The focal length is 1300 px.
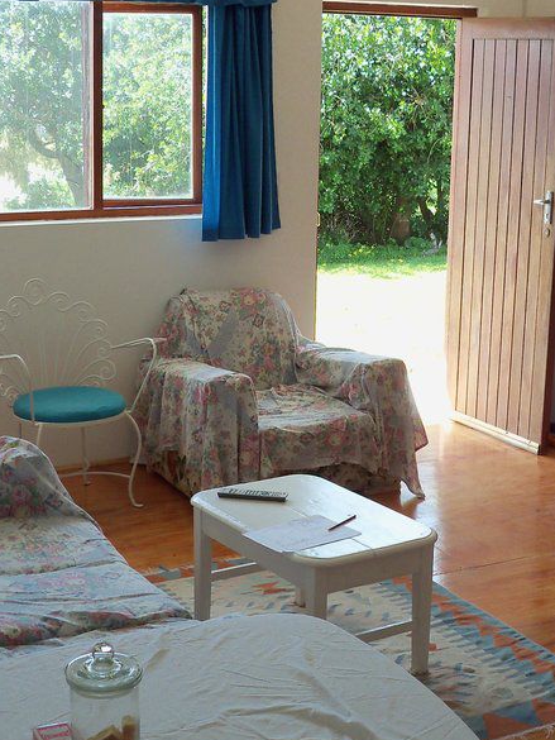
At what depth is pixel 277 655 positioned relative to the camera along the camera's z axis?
269 centimetres

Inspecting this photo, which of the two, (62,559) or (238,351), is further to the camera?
(238,351)

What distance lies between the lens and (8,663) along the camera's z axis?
268 cm

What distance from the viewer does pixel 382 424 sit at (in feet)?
18.2

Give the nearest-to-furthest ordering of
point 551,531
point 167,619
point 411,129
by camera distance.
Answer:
point 167,619, point 551,531, point 411,129

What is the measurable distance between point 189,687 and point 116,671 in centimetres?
37

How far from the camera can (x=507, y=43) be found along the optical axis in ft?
20.3

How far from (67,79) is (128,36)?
13.4 inches

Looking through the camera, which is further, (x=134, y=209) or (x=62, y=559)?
(x=134, y=209)

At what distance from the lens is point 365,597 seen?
4529 mm

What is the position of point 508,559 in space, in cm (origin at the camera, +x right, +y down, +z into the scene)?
(87, 72, 488)

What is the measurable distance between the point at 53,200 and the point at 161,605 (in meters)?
2.70

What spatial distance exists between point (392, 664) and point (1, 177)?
3478mm

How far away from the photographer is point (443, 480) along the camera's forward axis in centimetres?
581

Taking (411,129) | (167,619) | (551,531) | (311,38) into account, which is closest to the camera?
(167,619)

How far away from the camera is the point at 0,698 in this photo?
252 cm

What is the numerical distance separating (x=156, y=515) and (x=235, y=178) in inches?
62.3

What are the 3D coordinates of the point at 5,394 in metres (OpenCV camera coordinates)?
(-1.13, 0.10, 5.48)

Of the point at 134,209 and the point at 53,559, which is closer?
the point at 53,559

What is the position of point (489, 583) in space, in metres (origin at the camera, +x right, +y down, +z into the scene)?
(0.76, 0.77, 4.65)

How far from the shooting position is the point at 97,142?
5.71 metres

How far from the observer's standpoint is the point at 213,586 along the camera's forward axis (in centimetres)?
456

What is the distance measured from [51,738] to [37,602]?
44.7 inches
